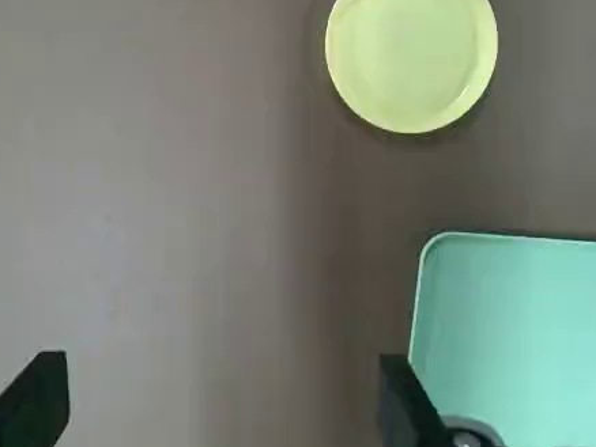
pixel x=542, y=317 z-depth: 64 cm
pixel x=18, y=381 range from camera: 12 cm
real distance pixel x=249, y=151 to pixel x=123, y=79: 15 cm
3D distance between pixel x=340, y=41 and pixel x=18, y=381: 51 cm
